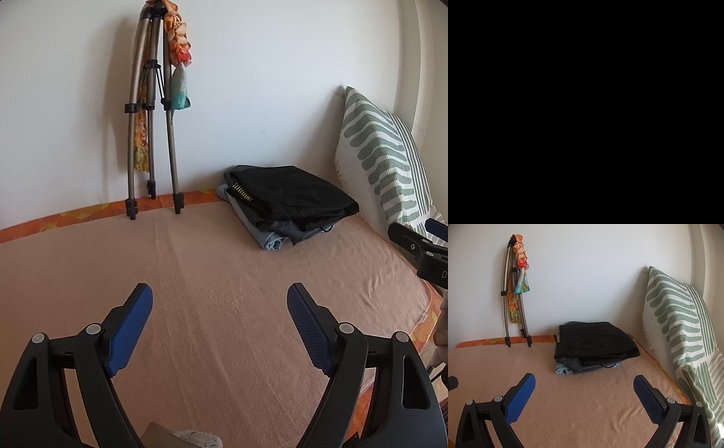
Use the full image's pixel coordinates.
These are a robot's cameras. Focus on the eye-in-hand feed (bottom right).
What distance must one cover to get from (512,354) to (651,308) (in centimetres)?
64.9

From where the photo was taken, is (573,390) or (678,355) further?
(678,355)

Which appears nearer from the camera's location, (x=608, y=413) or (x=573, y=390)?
(x=608, y=413)

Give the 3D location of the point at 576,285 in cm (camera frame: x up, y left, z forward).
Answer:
(23.0, 4.1, 50.6)

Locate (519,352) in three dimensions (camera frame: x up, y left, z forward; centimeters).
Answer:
(-6.9, 27.3, 43.1)

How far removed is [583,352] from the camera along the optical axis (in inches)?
13.53

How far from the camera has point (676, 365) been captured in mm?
348

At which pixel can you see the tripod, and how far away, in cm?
[521, 310], 44.2 cm

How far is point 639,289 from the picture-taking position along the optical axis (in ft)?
1.848

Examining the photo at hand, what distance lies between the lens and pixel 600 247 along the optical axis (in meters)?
0.436

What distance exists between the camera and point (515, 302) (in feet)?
1.488

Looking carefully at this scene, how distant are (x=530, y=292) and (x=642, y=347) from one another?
0.587 meters

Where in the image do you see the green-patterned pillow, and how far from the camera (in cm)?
(678, 325), 37.6 cm

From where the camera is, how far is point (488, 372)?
12.00 inches

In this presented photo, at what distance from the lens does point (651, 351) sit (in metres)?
0.486

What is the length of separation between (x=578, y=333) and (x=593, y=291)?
0.224m

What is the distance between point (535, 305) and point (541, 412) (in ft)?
1.478

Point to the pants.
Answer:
[593, 338]

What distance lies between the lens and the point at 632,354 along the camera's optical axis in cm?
35.7

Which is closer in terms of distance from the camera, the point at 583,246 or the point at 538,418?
the point at 538,418
